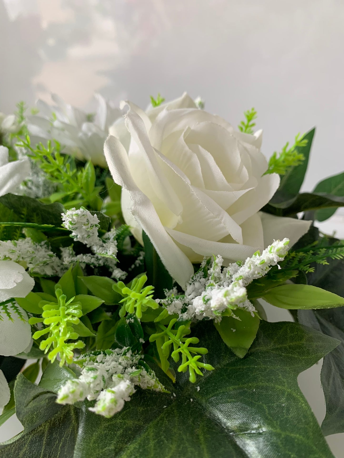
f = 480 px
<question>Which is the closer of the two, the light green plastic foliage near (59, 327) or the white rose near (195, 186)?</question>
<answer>the light green plastic foliage</answer>
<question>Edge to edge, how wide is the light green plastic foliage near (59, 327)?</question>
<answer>about 2.9 centimeters</answer>
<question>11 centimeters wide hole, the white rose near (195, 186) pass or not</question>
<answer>yep</answer>
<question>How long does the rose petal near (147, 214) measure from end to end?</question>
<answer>about 7.2 centimeters</answer>
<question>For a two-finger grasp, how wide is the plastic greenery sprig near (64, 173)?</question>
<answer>about 3.0 centimeters</answer>
